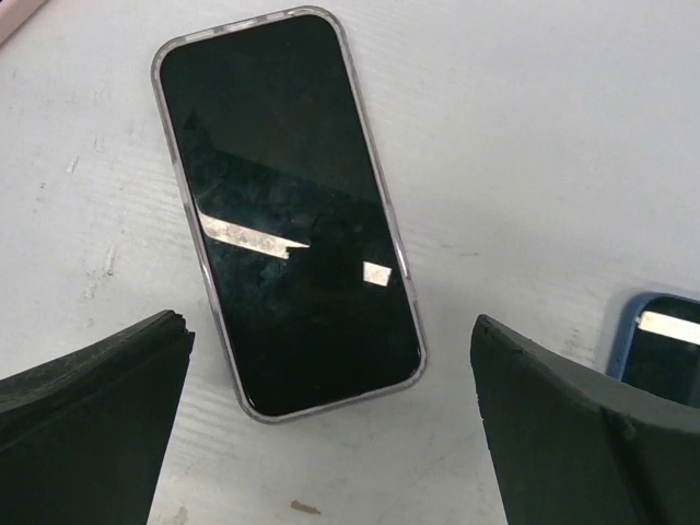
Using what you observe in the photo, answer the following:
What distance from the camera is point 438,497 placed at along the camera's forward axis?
193mm

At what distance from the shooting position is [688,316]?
0.617ft

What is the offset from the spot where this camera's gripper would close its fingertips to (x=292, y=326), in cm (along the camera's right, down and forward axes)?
(-1.5, 0.6, 3.7)

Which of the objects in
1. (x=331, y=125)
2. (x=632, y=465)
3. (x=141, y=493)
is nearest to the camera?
(x=632, y=465)

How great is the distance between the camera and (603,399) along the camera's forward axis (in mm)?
81

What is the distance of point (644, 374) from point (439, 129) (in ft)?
0.418

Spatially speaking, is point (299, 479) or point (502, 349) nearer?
point (502, 349)

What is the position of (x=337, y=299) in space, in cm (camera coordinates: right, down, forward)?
(-0.5, 1.4, 18.6)

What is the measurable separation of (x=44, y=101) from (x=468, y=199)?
17.4 centimetres

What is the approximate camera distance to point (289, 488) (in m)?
0.191

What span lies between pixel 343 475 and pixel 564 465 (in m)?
0.126

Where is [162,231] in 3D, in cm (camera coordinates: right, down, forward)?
(-7.5, -1.2, 18.8)

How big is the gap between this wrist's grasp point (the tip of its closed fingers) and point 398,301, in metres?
0.047

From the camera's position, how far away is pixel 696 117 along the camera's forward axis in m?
0.196

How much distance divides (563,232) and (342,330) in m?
0.099

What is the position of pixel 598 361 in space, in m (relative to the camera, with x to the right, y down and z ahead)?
(0.103, 0.041, 0.195)

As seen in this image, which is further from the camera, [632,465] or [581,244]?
[581,244]

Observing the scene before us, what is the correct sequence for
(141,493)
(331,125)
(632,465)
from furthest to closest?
(331,125)
(141,493)
(632,465)

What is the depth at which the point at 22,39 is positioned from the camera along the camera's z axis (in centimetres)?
18.5

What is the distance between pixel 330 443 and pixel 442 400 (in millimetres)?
49

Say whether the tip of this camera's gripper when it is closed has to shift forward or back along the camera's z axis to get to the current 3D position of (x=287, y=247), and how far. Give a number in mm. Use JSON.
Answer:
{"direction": "forward", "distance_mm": 36}

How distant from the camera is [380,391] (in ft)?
0.624

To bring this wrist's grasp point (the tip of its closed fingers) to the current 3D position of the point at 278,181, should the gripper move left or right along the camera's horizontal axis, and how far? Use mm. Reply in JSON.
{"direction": "left", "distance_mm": 20}

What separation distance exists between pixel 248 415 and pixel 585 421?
0.142 meters

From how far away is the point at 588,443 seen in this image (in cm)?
7.6

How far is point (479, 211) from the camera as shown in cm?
19.3
